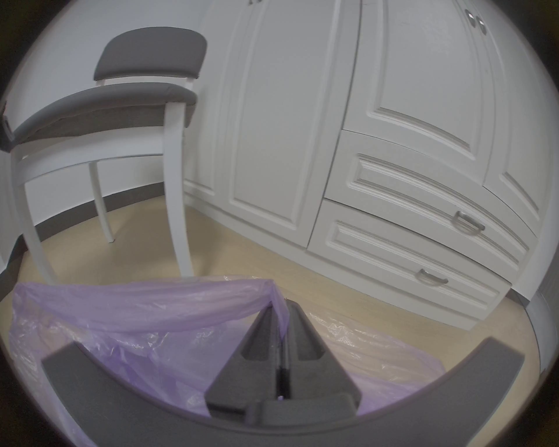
The camera sees the spot at pixel (x=282, y=190) at a depth of 461 millimetres.
Between the spot at pixel (x=382, y=251) and the spot at pixel (x=288, y=240), the distance is 298 millimetres.
Of the spot at pixel (x=382, y=251) and the spot at pixel (x=288, y=240), the one farther from the camera is the spot at pixel (x=288, y=240).
The z-distance from the camera to the spot at pixel (x=412, y=240) is 316 millimetres.
Straight-line distance, the spot at pixel (x=412, y=240) to the spot at pixel (x=282, y=190): 398 millimetres.
The distance from the camera to the spot at pixel (x=279, y=93) is 353 millimetres.
From the lens, the spot at pixel (x=183, y=239) is about 234 millimetres away.
